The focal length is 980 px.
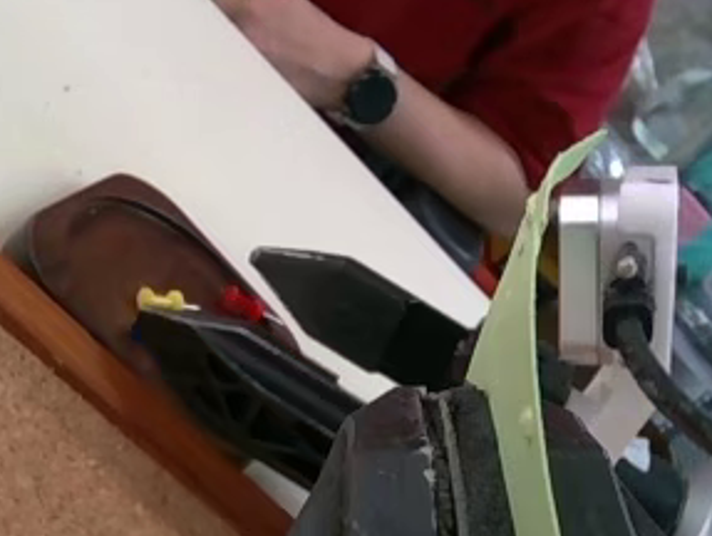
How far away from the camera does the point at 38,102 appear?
0.331 metres

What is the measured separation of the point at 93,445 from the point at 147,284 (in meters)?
0.072

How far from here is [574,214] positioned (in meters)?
0.226

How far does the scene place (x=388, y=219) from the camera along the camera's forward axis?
56.0cm

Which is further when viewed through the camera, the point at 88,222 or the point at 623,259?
the point at 88,222

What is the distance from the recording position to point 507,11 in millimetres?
836

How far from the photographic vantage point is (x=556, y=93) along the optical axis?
857 mm

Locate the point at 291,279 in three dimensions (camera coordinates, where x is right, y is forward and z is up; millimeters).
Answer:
(-20, 310, -4)

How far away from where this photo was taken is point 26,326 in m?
0.229

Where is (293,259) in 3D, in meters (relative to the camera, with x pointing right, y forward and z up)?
(-0.020, 0.309, 0.002)

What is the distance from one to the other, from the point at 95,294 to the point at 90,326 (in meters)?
0.012

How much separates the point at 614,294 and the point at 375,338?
101mm

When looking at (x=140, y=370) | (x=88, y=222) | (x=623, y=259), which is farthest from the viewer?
(x=88, y=222)

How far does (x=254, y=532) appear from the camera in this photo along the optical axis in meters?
0.247

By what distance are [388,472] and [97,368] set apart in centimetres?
18.0

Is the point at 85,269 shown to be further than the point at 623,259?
Yes

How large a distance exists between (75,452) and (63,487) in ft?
0.041

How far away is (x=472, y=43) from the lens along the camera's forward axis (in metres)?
0.844

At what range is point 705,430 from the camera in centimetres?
20.0

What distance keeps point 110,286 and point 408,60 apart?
59.9 cm

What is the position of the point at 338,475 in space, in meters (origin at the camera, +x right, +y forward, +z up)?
(-0.001, 0.076, -0.016)

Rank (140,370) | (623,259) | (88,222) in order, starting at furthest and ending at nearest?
(88,222) → (140,370) → (623,259)
